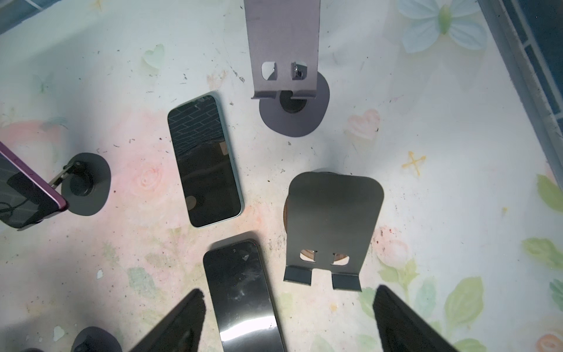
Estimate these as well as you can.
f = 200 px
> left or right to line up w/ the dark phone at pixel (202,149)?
left
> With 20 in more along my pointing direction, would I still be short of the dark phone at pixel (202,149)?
no
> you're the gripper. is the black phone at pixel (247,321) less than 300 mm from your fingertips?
yes
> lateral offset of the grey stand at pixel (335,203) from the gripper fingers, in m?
right 0.038 m
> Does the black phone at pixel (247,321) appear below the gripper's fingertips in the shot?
yes
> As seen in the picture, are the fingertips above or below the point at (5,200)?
below
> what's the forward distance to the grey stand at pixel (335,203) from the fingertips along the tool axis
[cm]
6.4 cm
